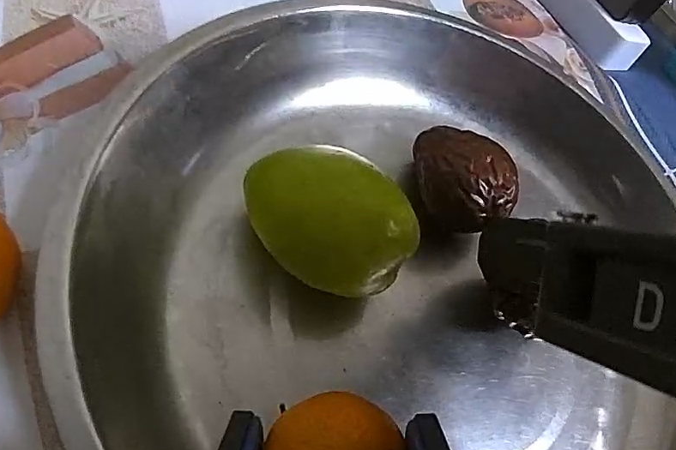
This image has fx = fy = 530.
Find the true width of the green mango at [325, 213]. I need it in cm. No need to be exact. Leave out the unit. 5
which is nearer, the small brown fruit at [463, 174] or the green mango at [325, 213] green mango
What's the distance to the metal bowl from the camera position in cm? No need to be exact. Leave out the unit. 14
